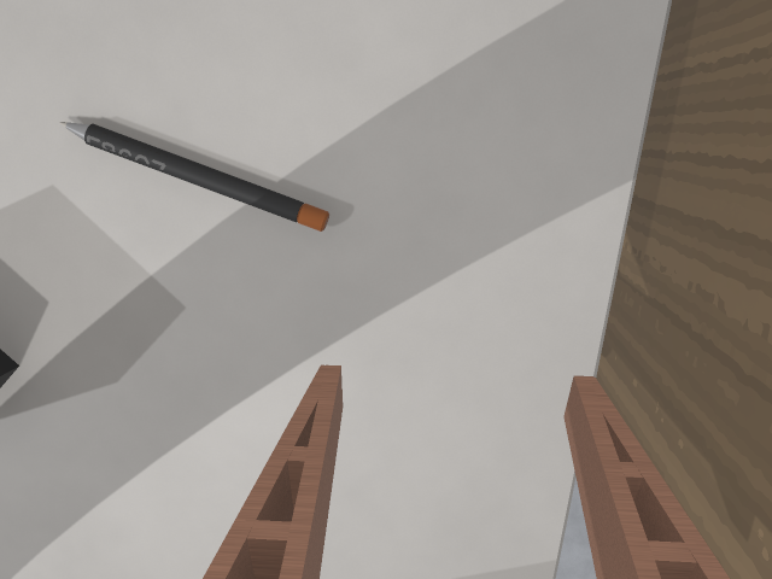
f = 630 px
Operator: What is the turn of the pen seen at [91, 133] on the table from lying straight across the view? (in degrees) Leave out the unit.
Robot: 20
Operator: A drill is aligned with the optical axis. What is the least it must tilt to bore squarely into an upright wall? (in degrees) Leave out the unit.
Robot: 75
